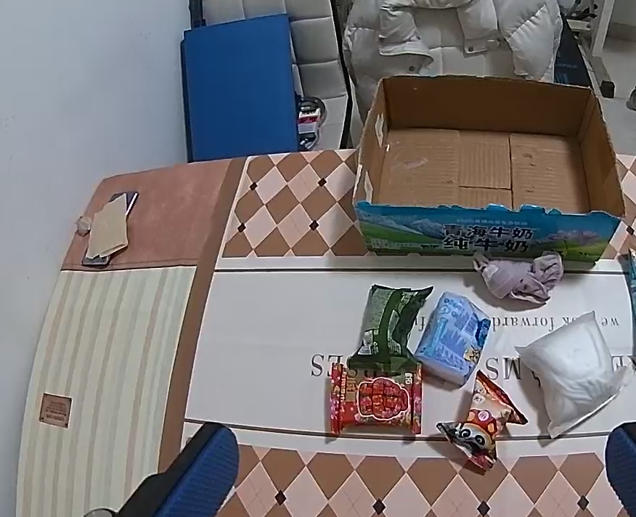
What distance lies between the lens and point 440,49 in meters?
1.094

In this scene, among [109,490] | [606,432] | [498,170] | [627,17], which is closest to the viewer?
[606,432]

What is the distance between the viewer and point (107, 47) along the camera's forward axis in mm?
796

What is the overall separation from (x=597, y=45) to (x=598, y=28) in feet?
0.297

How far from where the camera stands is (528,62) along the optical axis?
101.7cm

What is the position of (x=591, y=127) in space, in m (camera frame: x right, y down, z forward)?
(0.390, -0.204, 0.548)

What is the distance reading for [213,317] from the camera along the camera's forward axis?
0.612 metres

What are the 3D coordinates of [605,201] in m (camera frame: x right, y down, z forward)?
(0.364, -0.081, 0.485)

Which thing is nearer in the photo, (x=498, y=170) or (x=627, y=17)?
(x=498, y=170)

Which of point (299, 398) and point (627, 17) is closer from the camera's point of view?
point (299, 398)

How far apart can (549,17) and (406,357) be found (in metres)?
1.016

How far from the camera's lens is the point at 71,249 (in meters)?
0.759

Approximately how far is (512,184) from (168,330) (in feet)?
1.780

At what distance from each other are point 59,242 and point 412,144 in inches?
25.63

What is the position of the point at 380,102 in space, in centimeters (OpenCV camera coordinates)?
(8.6, -23.5, 63.8)

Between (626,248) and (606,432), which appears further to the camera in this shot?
(626,248)

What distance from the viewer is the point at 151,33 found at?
93.0 cm

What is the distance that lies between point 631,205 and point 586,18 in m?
1.783

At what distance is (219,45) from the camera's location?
41.74 inches

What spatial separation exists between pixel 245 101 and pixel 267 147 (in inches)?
5.55

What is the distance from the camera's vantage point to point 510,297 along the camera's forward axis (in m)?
0.524

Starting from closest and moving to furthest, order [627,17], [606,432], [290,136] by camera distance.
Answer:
[606,432]
[290,136]
[627,17]

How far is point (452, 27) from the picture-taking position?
1.035 metres
